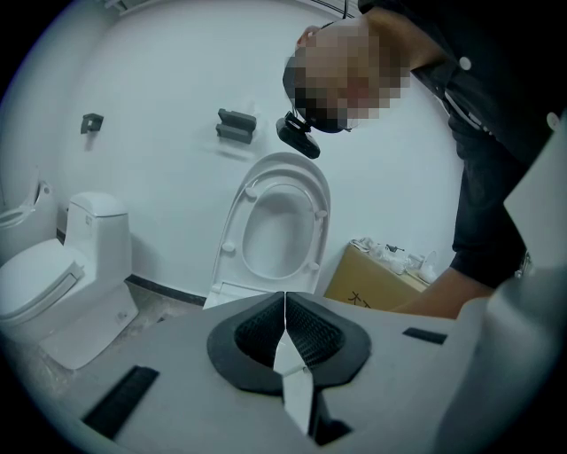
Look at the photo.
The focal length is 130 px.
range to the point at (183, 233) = 662 mm
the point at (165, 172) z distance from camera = 543 mm
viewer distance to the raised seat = 523 mm
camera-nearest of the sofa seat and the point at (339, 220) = not in the image
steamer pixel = not in frame
